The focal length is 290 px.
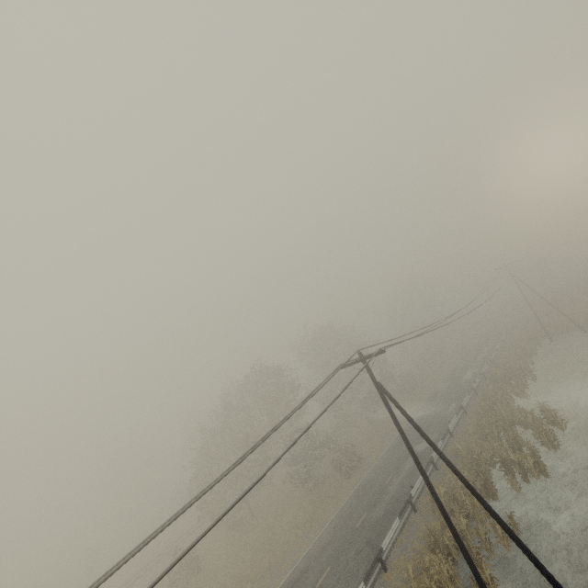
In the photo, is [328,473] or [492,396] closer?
[492,396]

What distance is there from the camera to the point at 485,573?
13469 mm

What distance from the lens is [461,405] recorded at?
32.6m

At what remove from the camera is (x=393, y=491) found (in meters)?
24.4

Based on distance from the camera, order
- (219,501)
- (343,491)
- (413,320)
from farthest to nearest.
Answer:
(413,320) > (219,501) > (343,491)

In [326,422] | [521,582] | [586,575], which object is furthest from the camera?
[326,422]

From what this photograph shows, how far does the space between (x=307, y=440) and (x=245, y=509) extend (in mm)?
12968

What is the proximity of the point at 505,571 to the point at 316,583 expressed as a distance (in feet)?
36.7

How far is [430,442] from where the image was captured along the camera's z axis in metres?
12.9

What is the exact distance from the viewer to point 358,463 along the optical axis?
32.1m

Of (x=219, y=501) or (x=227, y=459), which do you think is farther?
(x=227, y=459)

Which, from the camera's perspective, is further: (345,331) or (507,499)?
(345,331)

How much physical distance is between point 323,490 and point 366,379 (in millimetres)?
22390

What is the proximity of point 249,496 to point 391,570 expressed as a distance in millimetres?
25190

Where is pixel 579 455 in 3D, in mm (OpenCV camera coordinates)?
(18830, 10643, 19406)
